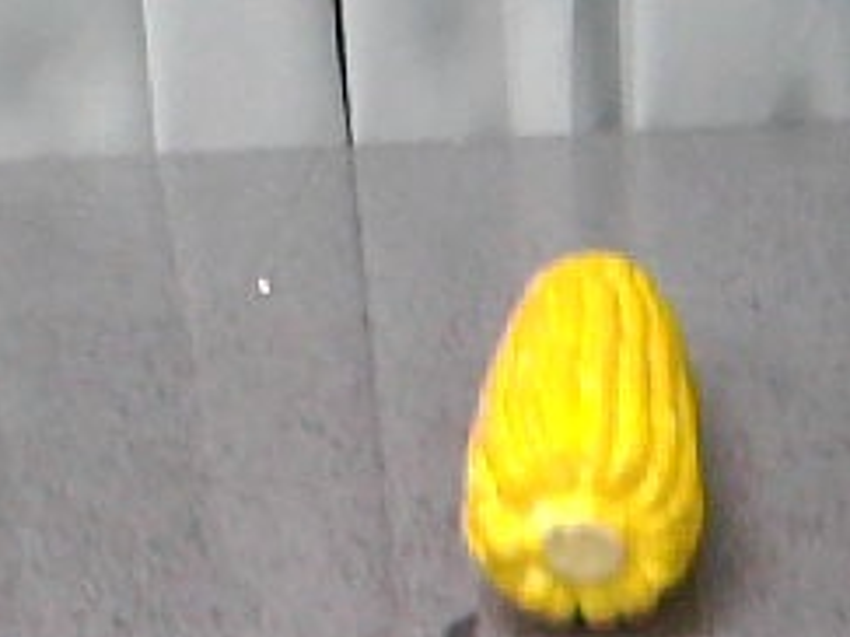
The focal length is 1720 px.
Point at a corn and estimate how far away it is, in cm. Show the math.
Pixel: (578, 519)
Edges: (470, 439), (694, 439)
Span in pixels = 694 - 470 = 224 px
Real span ~ 4.8 cm
Distance = focal length * real span / span in pixels = 1720 * 4.8 / 224 = 36.9 cm
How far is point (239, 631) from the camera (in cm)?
37.8
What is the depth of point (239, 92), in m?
0.789
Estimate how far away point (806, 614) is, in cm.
36.8
